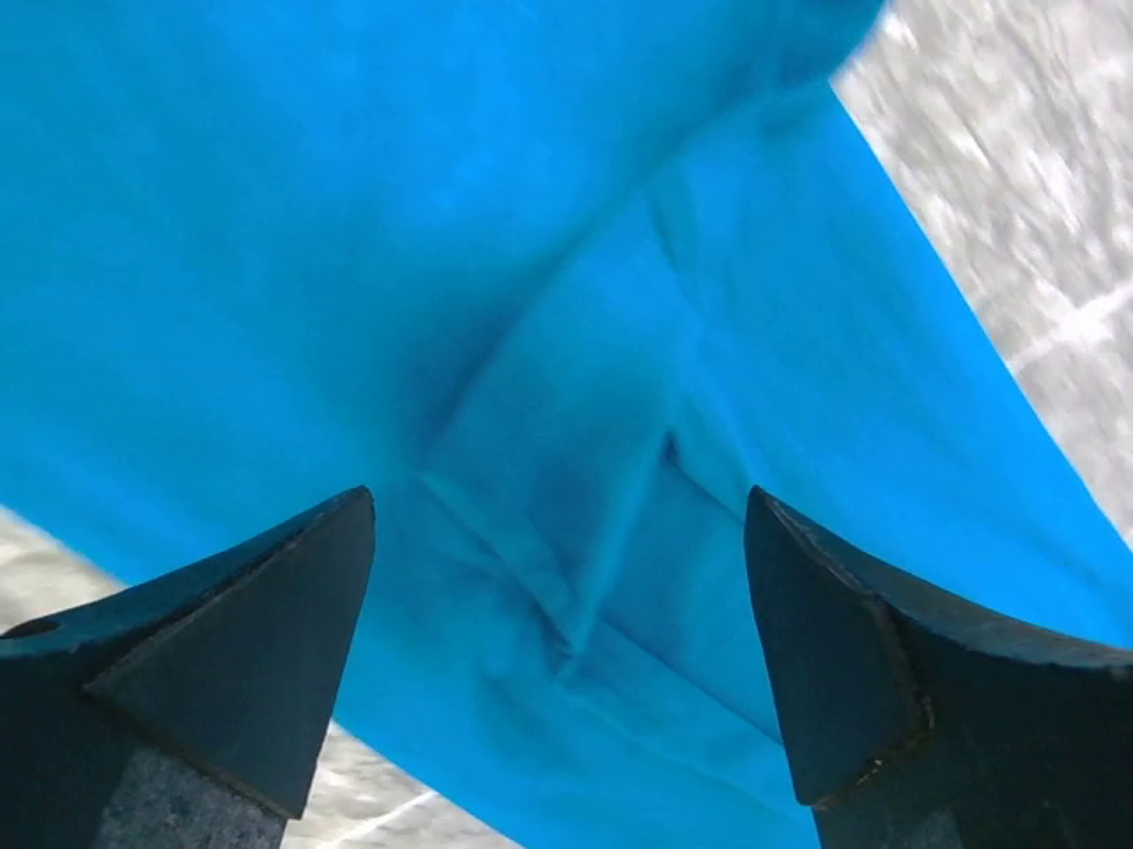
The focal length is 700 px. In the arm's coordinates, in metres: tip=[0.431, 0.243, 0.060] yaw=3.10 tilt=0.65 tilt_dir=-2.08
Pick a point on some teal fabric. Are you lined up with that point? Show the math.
Teal fabric: pixel (560, 273)
Spot straight below the gripper: (514, 448)
Gap right in the image: about 0.013 m
Gap up in the image: about 0.046 m
Image right, in the arm's axes = (cos(yaw), sin(yaw)) = (cos(3.10), sin(3.10)) = (-0.999, 0.042)
Image up, in the arm's axes = (-sin(yaw), cos(yaw)) = (-0.042, -0.999)
Move = gap right * image right + gap up * image up = 0.013 * (-0.999, 0.042) + 0.046 * (-0.042, -0.999) = (-0.015, -0.045) m
New position = tip + move = (0.431, 0.243) + (-0.015, -0.045) = (0.416, 0.198) m
Distance to move = sqrt((-0.015)^2 + (-0.045)^2) = 0.047 m
Lined up (within 0.02 m)? 0.047 >= 0.02, so no
